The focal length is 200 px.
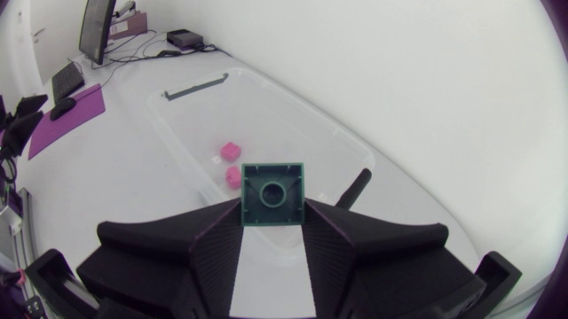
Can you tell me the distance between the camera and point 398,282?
0.03 metres

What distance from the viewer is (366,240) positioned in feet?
0.14

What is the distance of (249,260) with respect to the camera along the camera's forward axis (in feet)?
0.93

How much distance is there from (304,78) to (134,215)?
60.1 cm

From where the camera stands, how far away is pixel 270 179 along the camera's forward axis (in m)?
0.10

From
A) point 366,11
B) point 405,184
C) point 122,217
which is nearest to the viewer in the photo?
point 122,217

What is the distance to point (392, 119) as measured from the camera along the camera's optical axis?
0.48 m

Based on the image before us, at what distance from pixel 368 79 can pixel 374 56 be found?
0.07 m

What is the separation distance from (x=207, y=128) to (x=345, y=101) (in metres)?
0.40

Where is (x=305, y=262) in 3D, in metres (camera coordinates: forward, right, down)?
(0.294, 0.049, 0.188)

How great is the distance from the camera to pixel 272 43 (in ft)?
2.12

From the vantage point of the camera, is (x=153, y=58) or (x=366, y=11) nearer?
(x=366, y=11)

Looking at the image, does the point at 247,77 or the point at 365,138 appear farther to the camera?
the point at 365,138

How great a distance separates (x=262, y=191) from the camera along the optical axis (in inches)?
3.88

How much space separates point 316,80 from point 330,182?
1.329ft

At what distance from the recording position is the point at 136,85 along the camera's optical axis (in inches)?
21.80

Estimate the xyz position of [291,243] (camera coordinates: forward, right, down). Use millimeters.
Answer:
(314, 26, 159)

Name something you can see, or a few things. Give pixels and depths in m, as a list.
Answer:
- brick (274, 192): 0.102 m
